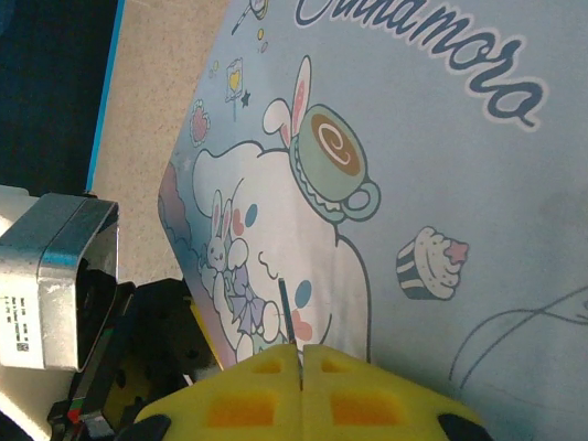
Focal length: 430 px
the key @ [286, 309] camera distance = 119 millimetres.
depth at pixel [76, 186] = 668 millimetres.
distance between the key @ [286, 309] and pixel [534, 422] = 65 millimetres.
